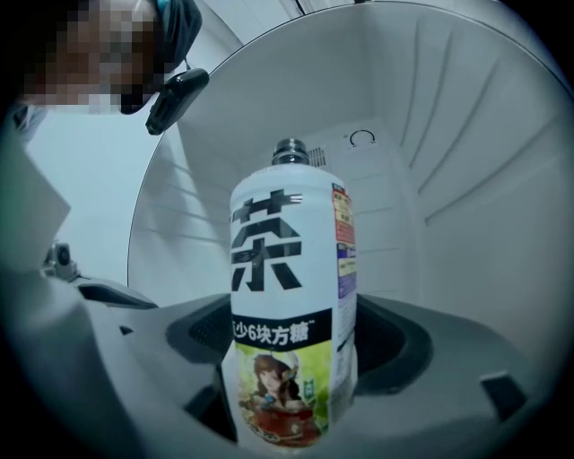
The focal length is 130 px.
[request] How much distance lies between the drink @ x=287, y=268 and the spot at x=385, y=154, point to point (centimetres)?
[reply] From the drink @ x=287, y=268 to the spot at x=385, y=154 it is 24cm.
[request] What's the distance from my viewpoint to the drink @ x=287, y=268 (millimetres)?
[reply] The estimated depth of the drink @ x=287, y=268 from the camera is 48mm.
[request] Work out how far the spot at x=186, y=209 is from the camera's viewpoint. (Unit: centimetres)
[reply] In camera coordinates, the spot at x=186, y=209 has a depth of 20cm.
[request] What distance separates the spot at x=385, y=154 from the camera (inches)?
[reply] The estimated depth of the spot at x=385, y=154 from the camera is 7in.
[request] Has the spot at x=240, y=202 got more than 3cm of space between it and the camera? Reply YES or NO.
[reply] YES
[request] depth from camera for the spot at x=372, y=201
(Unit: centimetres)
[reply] The spot at x=372, y=201 appears at a camera distance of 18cm.
